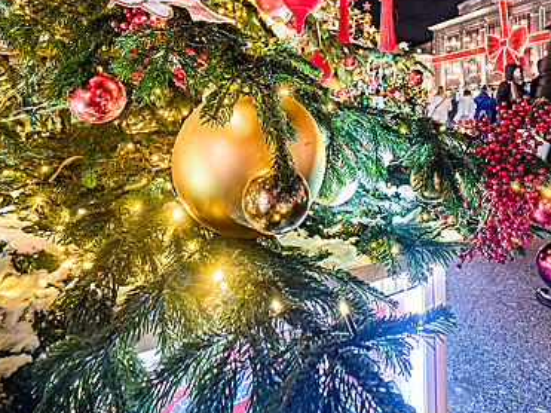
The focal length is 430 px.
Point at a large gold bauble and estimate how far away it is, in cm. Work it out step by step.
Position in the image: (238, 164)
Edge pixels: (177, 190), (317, 127)
Size in pixels = √((317 - 177)² + (190 - 127)²) = 154 px
Actual size ≈ 20.6 cm
Distance from the camera = focal length × actual size / size in pixels = 430 × 20.6 / 154 = 57.5 cm
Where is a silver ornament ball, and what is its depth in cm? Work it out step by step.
Position in the image: (275, 204)
Edge pixels: (242, 201), (309, 207)
Size in pixels = √((309 - 242)² + (207 - 201)²) = 67 px
Actual size ≈ 7.7 cm
Distance from the camera = focal length × actual size / size in pixels = 430 × 7.7 / 67 = 49.4 cm
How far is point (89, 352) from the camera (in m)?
0.45
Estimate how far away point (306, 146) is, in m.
0.59
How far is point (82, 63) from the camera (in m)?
0.80
